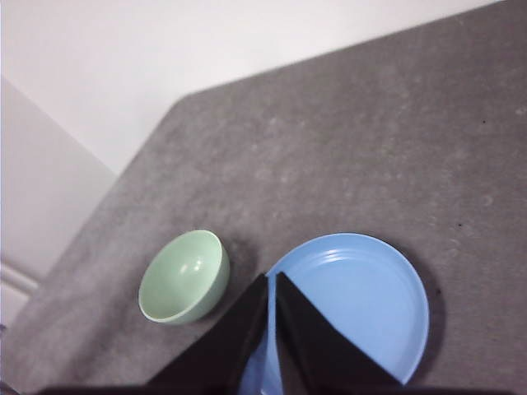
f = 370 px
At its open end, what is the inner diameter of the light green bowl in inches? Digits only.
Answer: 4.9
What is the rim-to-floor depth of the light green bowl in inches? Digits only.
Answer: 2.0
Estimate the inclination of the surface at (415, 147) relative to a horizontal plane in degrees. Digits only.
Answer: 0
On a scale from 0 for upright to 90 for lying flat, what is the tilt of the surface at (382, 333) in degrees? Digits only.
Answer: 85
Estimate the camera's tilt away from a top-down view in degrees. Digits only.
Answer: 52
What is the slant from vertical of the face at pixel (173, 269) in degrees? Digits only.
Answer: 34
